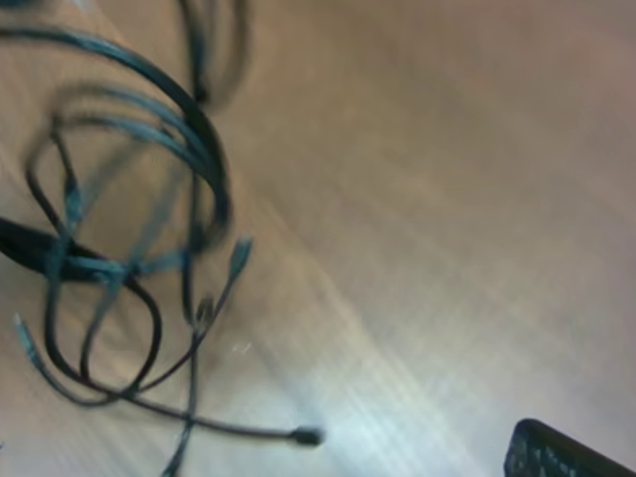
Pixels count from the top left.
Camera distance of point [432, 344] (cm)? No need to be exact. 41 centimeters
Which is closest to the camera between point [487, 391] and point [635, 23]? point [487, 391]
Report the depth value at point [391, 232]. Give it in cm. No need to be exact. 45 centimeters
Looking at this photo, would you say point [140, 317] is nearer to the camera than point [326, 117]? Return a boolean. true
